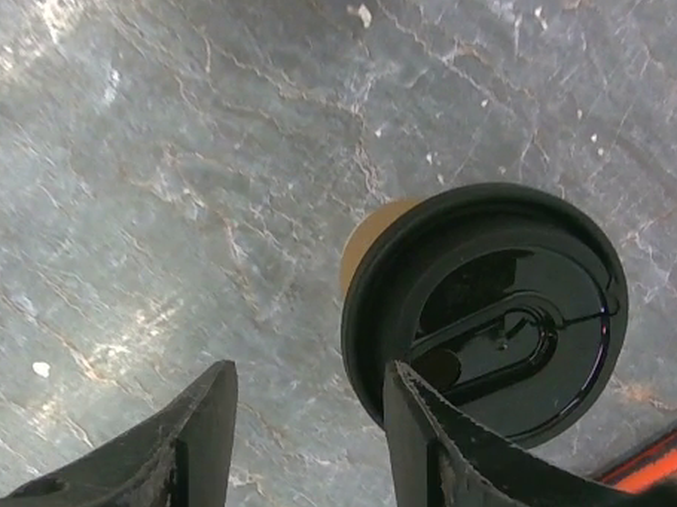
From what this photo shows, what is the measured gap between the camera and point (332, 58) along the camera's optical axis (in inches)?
9.61

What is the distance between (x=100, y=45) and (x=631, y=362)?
0.287m

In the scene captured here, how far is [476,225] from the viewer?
162 millimetres

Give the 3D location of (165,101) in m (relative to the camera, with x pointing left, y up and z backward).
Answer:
(0.069, 0.061, -0.236)

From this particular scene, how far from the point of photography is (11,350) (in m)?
0.243

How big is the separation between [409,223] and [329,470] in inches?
6.52

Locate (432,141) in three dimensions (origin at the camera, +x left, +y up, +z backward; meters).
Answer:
(-0.040, 0.048, -0.258)

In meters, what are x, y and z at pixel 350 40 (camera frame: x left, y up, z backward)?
(-0.005, 0.086, -0.244)

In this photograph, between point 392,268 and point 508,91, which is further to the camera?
point 508,91

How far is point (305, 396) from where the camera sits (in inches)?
10.69

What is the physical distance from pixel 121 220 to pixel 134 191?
0.045 feet

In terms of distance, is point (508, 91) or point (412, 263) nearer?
point (412, 263)

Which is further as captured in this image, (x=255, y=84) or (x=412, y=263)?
(x=255, y=84)

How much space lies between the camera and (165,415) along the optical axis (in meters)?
0.104

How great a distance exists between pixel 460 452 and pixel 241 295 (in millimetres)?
181

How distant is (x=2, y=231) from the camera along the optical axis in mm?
234

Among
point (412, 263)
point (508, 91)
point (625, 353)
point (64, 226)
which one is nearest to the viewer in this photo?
point (412, 263)

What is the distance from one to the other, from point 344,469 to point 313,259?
10.8 cm

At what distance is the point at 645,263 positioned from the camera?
288 millimetres

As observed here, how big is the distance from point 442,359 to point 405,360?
11mm

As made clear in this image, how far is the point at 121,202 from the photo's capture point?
240 mm

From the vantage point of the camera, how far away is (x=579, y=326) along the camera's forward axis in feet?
0.557

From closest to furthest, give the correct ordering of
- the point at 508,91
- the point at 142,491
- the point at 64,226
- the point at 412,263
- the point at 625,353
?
the point at 142,491
the point at 412,263
the point at 64,226
the point at 508,91
the point at 625,353
